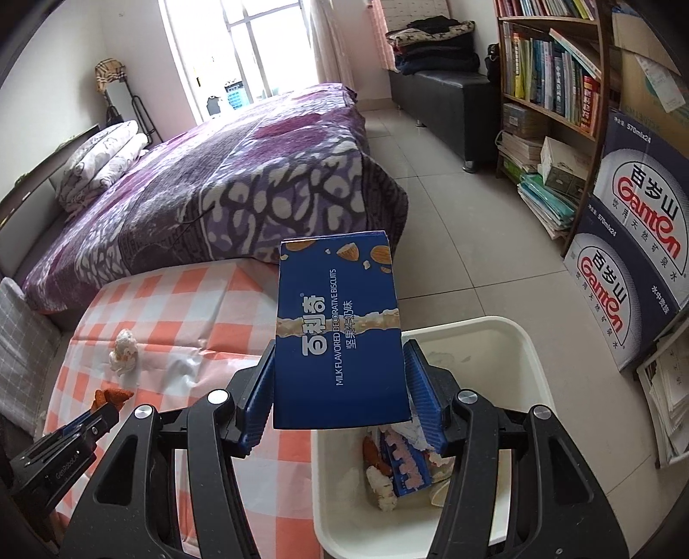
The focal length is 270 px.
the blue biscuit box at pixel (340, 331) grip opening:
51 millimeters
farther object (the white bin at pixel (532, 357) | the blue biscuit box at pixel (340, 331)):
the white bin
